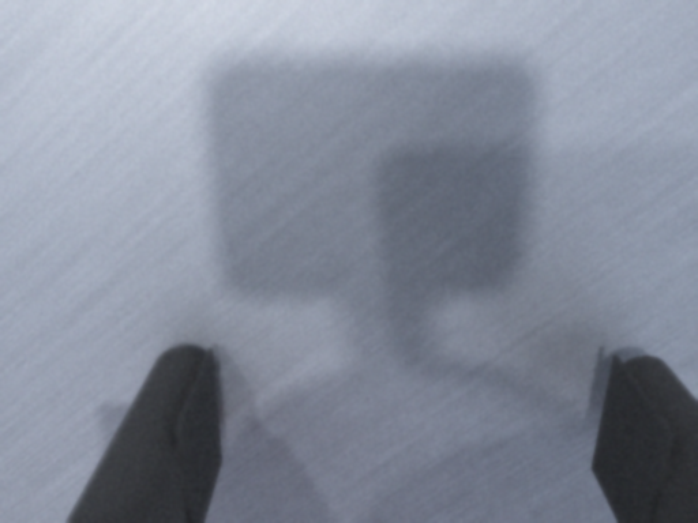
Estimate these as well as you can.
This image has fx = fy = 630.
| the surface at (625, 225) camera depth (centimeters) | 10.4 |
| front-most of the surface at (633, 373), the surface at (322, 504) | surface at (633, 373) |
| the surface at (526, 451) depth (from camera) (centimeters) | 12.2 |
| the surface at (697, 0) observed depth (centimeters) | 9.0 |
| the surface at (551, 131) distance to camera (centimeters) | 9.7 |
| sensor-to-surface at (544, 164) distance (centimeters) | 9.9 |
